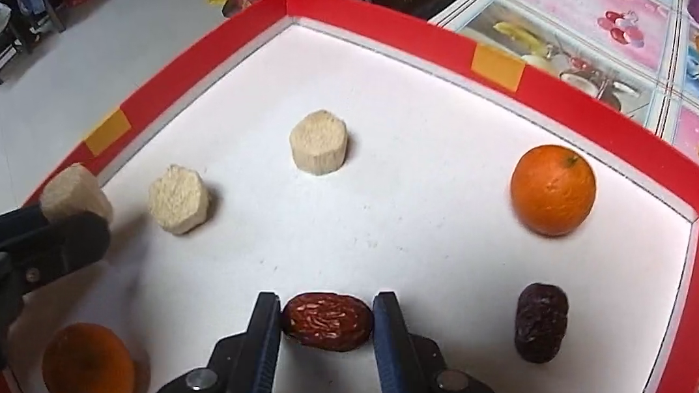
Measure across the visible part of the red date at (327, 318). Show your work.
Real size: about 1.8 cm
Endpoints: (322, 349), (332, 292)
Size in pixels = sqrt((332 - 322)^2 + (349 - 292)^2) = 58 px
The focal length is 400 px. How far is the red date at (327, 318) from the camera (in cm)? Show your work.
Distance from the camera = focal length * real size / size in pixels = 400 * 1.8 / 58 = 12.4 cm
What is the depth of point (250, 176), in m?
0.172
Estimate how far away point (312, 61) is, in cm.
20.9
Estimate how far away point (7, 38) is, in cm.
240.3
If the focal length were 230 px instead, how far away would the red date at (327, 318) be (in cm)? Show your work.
Distance from the camera = focal length * real size / size in pixels = 230 * 1.8 / 58 = 7.1 cm
